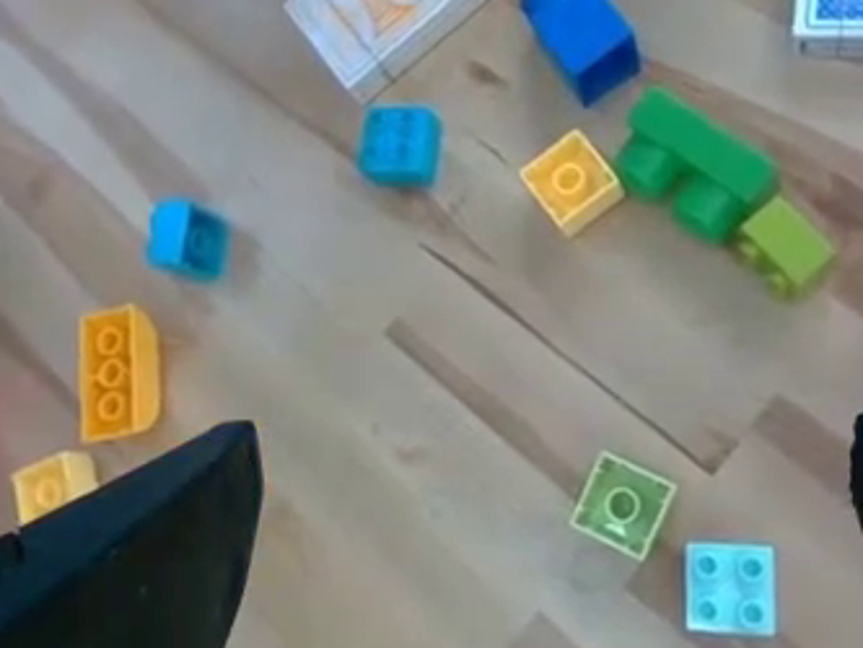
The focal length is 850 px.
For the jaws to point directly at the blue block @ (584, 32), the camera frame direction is up.
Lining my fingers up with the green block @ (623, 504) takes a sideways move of 4 cm right.
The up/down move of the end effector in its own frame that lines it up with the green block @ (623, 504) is 13 cm down.
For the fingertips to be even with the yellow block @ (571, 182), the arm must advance 27 cm.
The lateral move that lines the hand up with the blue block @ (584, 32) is 3 cm right.
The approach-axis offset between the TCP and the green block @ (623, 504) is 19 cm.
